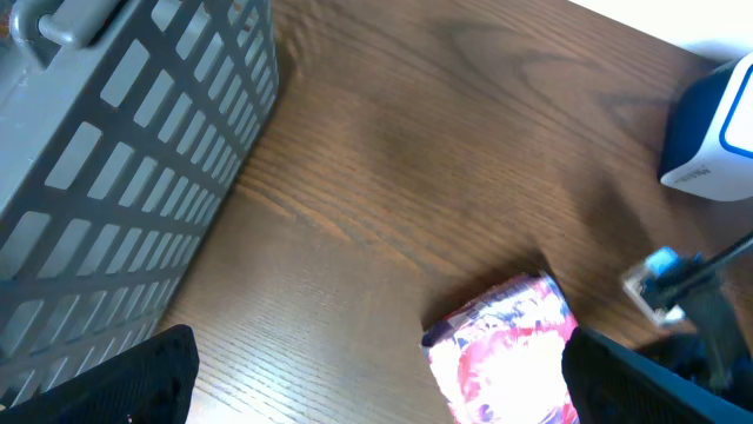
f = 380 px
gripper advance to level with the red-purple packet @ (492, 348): 16.3 cm
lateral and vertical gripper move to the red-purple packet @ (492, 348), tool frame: right 9.4 cm, down 16.7 cm
